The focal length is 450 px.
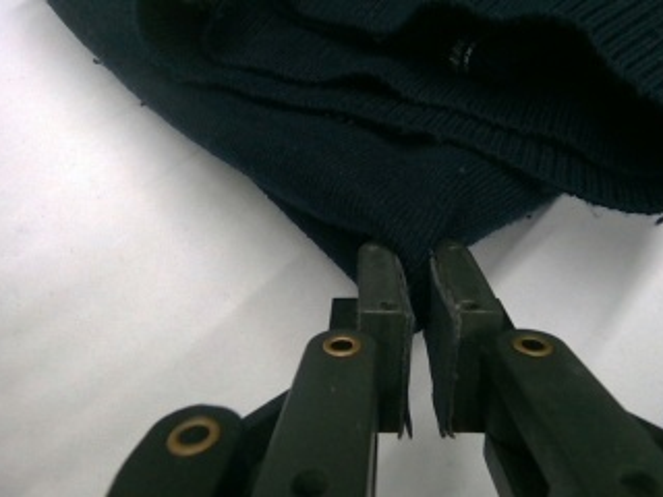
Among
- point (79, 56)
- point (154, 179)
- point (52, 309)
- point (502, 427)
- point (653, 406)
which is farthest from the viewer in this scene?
point (79, 56)

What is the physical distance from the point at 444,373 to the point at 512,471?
0.020 metres

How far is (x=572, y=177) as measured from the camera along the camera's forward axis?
0.355ft

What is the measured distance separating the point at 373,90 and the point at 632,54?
7.0 cm

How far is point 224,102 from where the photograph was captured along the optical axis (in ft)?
0.494

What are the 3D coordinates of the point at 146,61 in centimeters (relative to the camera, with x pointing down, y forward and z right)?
(-6.4, 15.9, -6.3)

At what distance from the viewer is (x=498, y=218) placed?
4.51 inches

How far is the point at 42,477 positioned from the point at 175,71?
0.404ft

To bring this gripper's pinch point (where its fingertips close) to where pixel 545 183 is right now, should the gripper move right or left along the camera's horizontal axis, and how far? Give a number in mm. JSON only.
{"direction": "right", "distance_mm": 38}

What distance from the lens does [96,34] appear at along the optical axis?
169 millimetres

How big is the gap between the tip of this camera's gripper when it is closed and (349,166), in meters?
0.032

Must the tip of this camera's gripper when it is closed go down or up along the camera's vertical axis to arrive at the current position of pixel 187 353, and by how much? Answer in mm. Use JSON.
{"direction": "down", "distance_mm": 22}

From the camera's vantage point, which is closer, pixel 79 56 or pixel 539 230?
pixel 539 230

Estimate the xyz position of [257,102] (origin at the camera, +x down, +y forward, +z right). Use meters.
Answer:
(-0.048, 0.148, -0.024)

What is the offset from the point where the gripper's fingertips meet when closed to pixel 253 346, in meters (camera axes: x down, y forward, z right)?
(0.021, 0.018, -0.040)

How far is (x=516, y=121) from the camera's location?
0.385 ft

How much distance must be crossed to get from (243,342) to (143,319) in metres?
0.031

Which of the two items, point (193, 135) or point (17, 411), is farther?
point (193, 135)

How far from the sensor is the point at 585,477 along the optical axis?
1.75 inches

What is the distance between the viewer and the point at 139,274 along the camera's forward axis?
0.143 m

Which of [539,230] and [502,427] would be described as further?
[539,230]

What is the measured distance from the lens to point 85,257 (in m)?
0.147

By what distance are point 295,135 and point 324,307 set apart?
5.1 centimetres

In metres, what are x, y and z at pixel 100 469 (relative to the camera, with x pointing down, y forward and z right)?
(0.056, 0.118, -0.058)

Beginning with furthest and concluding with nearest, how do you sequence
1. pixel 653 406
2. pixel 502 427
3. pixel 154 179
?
pixel 154 179, pixel 653 406, pixel 502 427

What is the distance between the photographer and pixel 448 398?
77mm

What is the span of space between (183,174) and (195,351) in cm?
6.3
